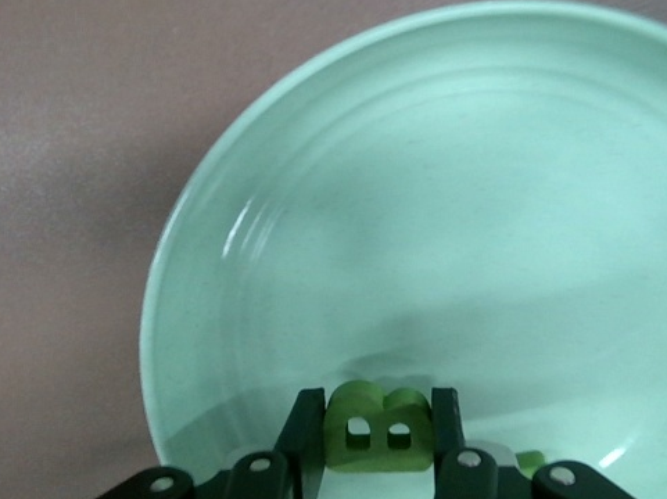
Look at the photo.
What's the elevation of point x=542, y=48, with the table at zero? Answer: 1.6 cm
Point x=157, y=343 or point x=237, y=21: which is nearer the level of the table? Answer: point x=237, y=21
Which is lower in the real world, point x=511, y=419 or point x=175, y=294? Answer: point x=511, y=419
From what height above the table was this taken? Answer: 15.8 cm
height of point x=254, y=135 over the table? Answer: 2.3 cm
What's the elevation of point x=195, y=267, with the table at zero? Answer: 1.8 cm
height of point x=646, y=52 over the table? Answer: 2.1 cm
